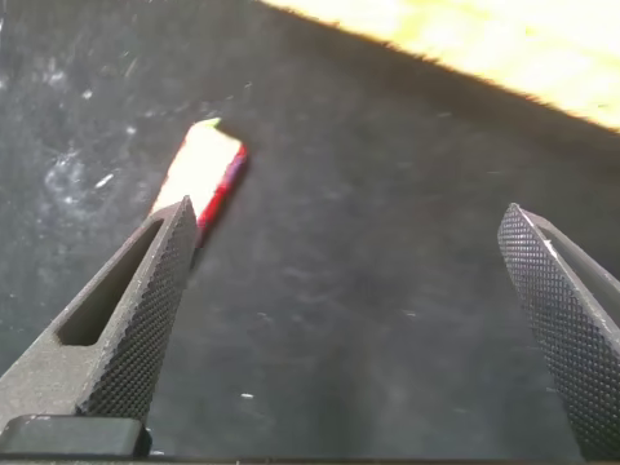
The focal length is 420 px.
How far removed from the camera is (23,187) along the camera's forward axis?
0.270m

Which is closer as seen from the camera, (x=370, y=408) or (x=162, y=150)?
(x=370, y=408)

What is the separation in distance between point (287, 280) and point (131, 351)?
0.535 feet

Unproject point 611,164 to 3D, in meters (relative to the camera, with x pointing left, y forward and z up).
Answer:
(-0.168, 0.230, 0.038)

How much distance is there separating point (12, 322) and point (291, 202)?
19.3 centimetres

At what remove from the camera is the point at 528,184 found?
0.769ft

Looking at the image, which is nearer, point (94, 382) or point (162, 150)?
point (94, 382)

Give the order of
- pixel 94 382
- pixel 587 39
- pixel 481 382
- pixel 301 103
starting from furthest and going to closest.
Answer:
pixel 301 103 → pixel 481 382 → pixel 587 39 → pixel 94 382

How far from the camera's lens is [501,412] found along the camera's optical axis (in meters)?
0.228

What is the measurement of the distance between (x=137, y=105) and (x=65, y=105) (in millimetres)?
49

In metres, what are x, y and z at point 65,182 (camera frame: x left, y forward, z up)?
(0.155, 0.267, 0.031)

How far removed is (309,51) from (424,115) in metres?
0.079

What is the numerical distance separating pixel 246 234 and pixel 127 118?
10.6 centimetres

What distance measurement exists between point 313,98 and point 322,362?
6.11 inches

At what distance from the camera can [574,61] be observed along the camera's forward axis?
18.8 cm

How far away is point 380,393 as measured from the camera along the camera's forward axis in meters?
0.237

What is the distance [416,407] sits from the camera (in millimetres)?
234

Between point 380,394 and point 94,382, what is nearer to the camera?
point 94,382

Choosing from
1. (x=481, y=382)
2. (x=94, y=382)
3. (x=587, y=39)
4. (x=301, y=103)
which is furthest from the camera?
(x=301, y=103)

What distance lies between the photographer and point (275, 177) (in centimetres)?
25.1

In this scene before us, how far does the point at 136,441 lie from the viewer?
0.064m

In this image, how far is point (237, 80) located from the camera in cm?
25.8

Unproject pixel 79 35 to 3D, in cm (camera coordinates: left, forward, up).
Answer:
(14.8, 27.1, 12.7)
